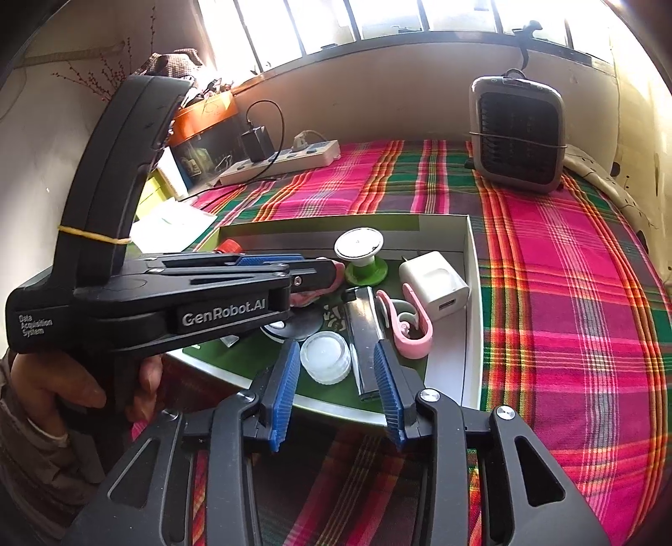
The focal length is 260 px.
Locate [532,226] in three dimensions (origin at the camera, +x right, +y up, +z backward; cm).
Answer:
(19.1, 5.3, -19.1)

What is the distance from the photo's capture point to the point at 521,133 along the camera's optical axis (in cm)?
18.9

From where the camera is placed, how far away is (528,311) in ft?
0.457

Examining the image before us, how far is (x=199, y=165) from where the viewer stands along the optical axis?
1.874 feet

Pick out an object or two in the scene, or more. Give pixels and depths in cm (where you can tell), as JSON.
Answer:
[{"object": "box", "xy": [468, 261]}, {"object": "silver lighter", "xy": [366, 336], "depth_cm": 14.9}, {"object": "clear round lid", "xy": [326, 357]}]

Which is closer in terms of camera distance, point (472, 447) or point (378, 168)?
point (472, 447)

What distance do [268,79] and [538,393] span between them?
745 mm

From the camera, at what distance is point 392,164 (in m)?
0.350

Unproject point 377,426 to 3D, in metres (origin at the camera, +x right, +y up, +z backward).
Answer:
(0.018, -0.058, -0.092)

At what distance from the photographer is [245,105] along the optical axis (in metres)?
0.564

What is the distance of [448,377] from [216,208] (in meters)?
0.432

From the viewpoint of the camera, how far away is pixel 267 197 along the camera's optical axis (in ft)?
1.196

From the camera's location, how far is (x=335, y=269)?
0.563 feet

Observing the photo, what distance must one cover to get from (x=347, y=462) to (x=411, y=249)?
0.520 ft

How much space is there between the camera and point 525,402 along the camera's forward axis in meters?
0.101

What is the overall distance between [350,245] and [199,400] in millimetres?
158

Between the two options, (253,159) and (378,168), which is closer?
(378,168)
